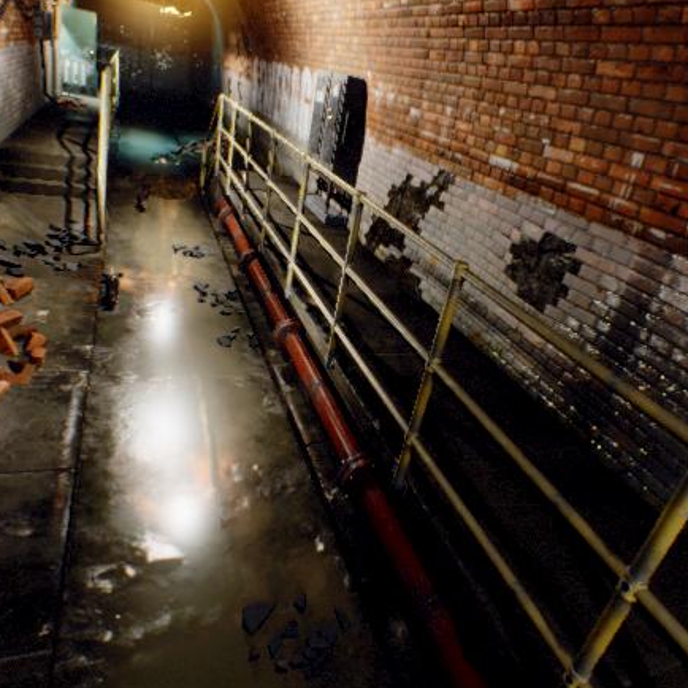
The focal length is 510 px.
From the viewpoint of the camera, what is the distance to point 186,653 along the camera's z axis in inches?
112

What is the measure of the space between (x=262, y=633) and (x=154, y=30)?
2261cm

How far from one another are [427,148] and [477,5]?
139cm

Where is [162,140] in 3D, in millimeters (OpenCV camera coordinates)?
(-5704, -6464, 15861)

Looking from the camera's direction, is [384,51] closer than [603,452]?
No

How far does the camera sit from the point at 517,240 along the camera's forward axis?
385 centimetres

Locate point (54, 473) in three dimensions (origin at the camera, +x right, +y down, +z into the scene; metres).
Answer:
(-1.95, 0.86, 3.56)

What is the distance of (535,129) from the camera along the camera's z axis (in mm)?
3631

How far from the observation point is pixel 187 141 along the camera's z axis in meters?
15.7

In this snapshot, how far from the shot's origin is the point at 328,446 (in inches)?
168

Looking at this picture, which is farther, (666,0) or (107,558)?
(107,558)

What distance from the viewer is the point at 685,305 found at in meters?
2.71

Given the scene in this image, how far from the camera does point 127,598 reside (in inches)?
120

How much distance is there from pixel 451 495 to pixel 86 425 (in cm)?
314

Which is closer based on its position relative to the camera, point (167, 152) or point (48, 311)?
point (48, 311)

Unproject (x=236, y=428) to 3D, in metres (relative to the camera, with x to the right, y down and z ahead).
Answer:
(-0.92, 0.72, 4.48)

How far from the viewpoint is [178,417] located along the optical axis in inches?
176

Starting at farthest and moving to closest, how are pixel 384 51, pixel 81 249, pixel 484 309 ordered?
pixel 81 249 → pixel 384 51 → pixel 484 309

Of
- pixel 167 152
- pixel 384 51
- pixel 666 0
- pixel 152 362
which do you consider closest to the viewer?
pixel 666 0

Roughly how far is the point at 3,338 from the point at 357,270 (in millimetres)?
3399

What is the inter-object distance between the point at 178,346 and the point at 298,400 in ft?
5.23

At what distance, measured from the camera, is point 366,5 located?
5.68m

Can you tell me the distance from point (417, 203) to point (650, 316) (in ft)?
9.41
